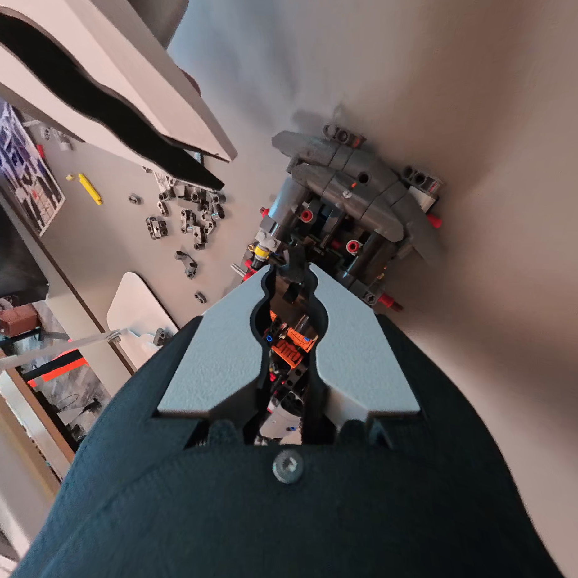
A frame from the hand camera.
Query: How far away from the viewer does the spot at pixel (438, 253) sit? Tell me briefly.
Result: From where the picture was taken, the spot at pixel (438, 253) is about 122 mm away.
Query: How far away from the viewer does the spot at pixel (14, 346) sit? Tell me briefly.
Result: From where the picture was taken, the spot at pixel (14, 346) is about 4522 mm away.
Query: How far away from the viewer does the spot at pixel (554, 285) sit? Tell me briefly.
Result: From where the picture was taken, the spot at pixel (554, 285) is about 126 mm away.
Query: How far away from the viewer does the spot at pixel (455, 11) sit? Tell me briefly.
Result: From where the picture was taken, the spot at pixel (455, 11) is about 114 mm away.
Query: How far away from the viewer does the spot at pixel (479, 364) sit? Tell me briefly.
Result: From where the picture was taken, the spot at pixel (479, 364) is about 154 mm away.
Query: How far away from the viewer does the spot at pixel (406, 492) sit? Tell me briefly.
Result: From where the picture was taken, the spot at pixel (406, 492) is about 45 mm away.
